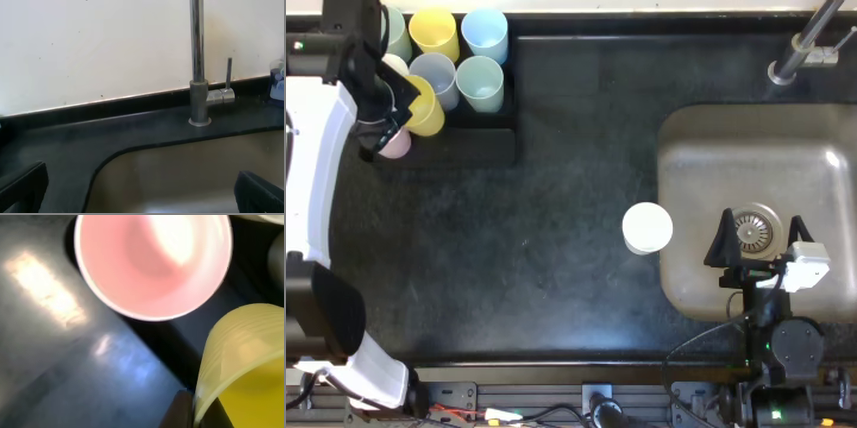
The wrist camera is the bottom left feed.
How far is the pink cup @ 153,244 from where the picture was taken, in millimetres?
215mm
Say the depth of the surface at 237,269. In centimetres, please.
22.0cm
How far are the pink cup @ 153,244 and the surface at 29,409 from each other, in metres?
0.183m
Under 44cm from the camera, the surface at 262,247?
yep
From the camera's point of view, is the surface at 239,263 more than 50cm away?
nope
